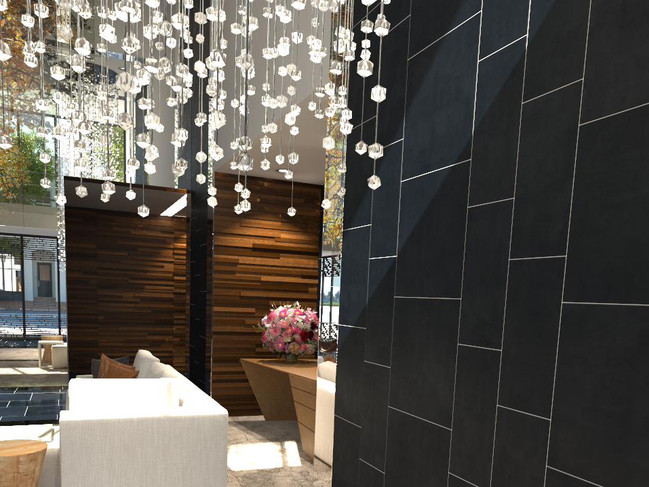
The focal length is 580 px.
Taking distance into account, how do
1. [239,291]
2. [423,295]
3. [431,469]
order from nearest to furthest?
1. [431,469]
2. [423,295]
3. [239,291]

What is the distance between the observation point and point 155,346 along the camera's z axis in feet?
34.7

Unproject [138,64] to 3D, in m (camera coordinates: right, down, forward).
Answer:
(-0.76, -0.71, 2.63)

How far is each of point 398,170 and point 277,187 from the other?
4230 mm

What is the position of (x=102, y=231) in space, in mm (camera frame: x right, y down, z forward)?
(-3806, -177, 10411)

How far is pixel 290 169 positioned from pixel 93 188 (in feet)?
11.0

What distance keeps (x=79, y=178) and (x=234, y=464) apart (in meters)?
4.56

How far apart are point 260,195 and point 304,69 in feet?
9.33

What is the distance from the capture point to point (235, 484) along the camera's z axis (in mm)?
4207

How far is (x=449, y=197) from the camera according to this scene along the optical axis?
259 centimetres

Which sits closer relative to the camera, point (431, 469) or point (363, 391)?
point (431, 469)

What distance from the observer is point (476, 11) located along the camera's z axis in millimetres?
2572

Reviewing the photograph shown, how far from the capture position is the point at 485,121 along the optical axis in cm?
243

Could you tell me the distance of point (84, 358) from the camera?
33.1 feet

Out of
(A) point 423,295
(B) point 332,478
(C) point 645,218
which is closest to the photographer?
(C) point 645,218

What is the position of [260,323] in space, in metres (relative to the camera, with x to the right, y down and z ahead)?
(-0.76, 0.93, 6.93)

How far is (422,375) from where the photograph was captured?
8.66 ft

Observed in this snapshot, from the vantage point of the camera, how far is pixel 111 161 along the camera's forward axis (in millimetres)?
7781

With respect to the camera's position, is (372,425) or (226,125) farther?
(226,125)

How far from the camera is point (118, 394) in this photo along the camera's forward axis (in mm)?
3727

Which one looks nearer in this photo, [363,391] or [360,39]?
[363,391]

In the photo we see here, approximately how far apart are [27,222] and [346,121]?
6437 mm

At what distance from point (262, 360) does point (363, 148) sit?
4.90 meters
